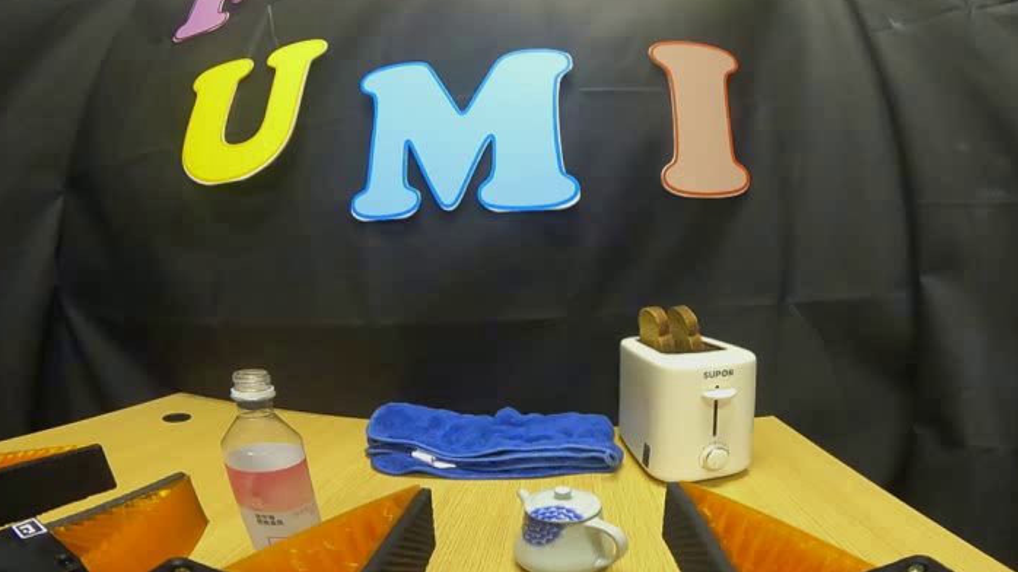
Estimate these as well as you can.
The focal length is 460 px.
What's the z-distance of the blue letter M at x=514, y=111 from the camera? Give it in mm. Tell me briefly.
The depth is 673 mm.
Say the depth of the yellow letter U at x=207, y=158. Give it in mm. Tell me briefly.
About 648 mm from the camera.
